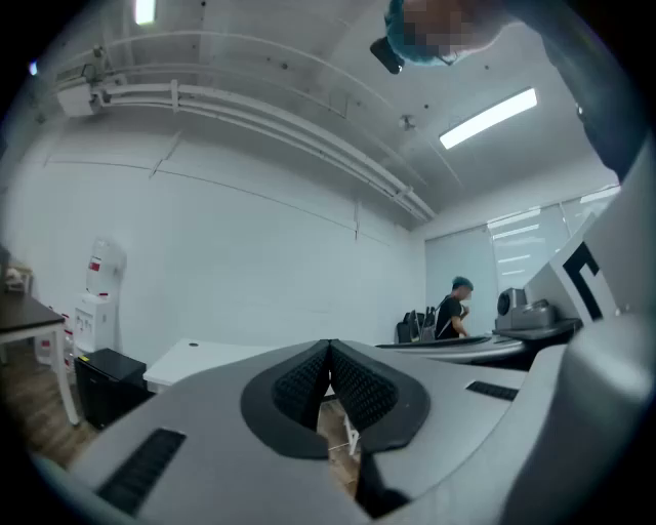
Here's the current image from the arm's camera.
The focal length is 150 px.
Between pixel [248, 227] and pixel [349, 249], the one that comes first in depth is pixel [248, 227].
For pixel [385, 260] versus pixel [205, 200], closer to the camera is pixel [205, 200].
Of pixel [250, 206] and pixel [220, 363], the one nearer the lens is pixel [220, 363].
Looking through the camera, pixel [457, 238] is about 1.93 m away.
